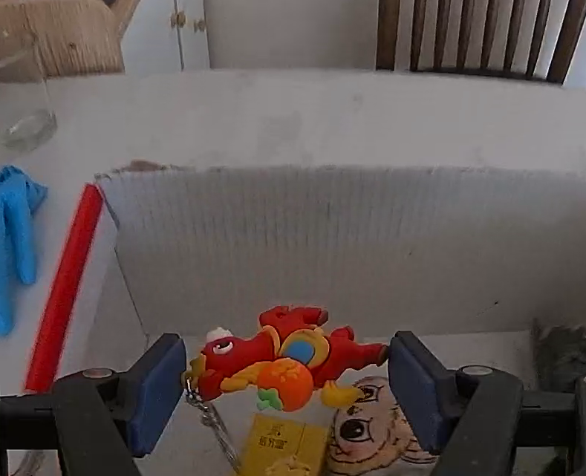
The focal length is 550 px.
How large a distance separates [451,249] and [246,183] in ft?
0.310

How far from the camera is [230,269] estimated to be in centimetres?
24.7

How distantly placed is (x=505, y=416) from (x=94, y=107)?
16.38 inches

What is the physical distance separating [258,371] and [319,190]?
0.091 metres

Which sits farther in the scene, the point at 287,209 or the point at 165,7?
the point at 165,7

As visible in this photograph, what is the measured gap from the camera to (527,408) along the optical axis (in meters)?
0.092

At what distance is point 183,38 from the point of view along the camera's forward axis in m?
0.816

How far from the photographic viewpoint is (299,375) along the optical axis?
143 millimetres

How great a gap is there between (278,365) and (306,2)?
1.037 metres

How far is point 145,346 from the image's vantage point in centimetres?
28.2

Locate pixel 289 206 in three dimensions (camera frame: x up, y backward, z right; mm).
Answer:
(13, -222, -1)

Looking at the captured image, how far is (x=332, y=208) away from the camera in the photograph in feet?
0.731

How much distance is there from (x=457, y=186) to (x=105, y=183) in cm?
13.9

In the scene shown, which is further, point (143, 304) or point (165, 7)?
point (165, 7)

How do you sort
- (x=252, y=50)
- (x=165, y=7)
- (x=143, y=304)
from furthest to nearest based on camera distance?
(x=252, y=50), (x=165, y=7), (x=143, y=304)

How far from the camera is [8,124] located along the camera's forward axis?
1.224ft

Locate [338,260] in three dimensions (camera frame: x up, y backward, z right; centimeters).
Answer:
(-1.0, -24.3, 2.0)

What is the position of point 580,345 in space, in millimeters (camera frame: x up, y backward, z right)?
(-55, -249, 144)

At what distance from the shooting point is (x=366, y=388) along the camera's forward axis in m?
0.239

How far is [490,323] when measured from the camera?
0.277 m

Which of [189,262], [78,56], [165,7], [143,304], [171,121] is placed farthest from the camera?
[165,7]

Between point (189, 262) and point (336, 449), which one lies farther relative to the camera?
point (189, 262)

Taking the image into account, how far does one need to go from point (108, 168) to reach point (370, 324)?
0.712ft
